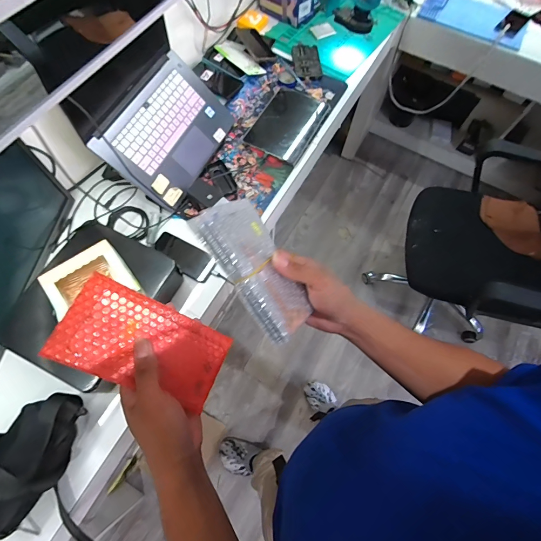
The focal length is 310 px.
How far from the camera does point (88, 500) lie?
0.608 metres

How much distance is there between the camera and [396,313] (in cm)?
148.9

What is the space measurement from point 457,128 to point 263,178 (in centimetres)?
143.0

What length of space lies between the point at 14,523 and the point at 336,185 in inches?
66.05

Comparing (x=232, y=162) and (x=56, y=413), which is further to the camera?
(x=232, y=162)

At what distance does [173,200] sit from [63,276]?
0.307m

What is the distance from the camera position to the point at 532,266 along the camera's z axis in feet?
3.447

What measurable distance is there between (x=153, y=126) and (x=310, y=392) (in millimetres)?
1118

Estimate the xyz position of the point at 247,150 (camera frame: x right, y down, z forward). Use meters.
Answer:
(-0.065, -0.339, 0.876)

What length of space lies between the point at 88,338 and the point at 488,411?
1.182 feet

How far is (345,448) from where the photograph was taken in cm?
32.5

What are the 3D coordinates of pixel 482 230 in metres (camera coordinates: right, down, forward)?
(0.753, -0.141, 1.101)

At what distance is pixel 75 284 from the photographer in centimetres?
62.9

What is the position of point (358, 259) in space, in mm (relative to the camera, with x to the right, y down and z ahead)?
(443, -53, 1571)

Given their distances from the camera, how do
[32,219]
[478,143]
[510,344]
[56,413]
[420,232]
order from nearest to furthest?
[56,413]
[32,219]
[420,232]
[510,344]
[478,143]

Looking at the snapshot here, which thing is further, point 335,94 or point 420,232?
point 420,232

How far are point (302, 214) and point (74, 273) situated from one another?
126.7cm

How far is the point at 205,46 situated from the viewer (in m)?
0.914

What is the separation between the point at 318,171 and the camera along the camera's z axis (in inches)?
67.15

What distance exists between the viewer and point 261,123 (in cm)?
92.4

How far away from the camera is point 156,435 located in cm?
29.5

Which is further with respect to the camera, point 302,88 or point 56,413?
point 302,88

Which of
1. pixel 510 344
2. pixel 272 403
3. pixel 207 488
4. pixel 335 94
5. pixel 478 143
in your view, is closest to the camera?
pixel 207 488
